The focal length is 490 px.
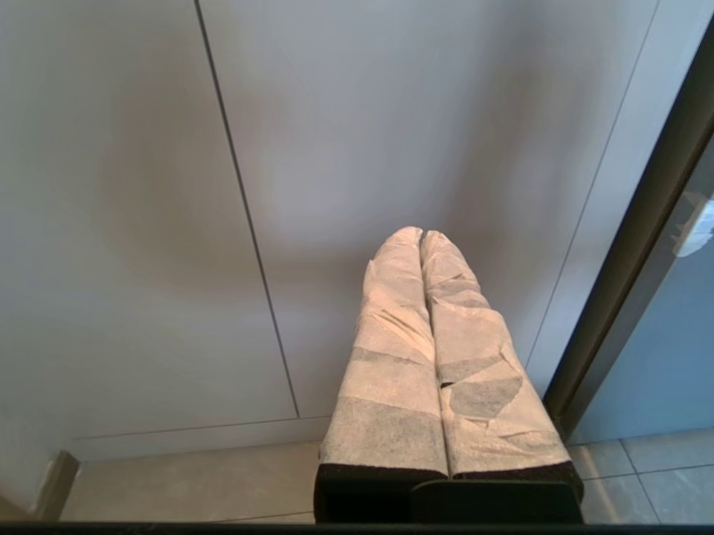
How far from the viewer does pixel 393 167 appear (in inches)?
23.88

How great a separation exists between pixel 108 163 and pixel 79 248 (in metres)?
0.145

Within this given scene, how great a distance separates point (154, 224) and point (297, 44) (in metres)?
0.294

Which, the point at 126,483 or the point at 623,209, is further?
the point at 126,483

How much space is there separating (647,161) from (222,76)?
1.942 feet

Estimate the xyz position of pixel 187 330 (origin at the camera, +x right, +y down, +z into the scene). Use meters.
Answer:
(-0.270, 0.099, 0.782)

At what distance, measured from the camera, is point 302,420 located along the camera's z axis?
3.380ft

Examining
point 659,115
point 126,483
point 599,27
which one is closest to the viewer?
point 599,27

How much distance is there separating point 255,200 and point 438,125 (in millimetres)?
244

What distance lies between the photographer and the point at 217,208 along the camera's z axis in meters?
0.624

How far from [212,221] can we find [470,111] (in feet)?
1.142

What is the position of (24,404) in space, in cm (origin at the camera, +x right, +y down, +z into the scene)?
(-58.4, 24.0, 87.0)

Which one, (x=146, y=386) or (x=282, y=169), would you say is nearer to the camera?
(x=282, y=169)

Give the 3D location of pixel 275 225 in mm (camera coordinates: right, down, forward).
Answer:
(-110, -57, 653)

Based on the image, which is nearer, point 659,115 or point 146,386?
point 659,115

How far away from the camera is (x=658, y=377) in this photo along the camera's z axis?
87.8 centimetres

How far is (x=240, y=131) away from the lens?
55.4 centimetres

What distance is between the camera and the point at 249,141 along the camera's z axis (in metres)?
0.564

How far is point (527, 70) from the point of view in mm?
535

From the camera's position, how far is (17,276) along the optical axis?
66.5 cm

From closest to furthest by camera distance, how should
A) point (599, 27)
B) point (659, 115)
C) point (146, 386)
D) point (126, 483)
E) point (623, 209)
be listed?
1. point (599, 27)
2. point (659, 115)
3. point (623, 209)
4. point (146, 386)
5. point (126, 483)

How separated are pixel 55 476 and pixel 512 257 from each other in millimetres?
983

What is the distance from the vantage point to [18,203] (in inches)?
23.08
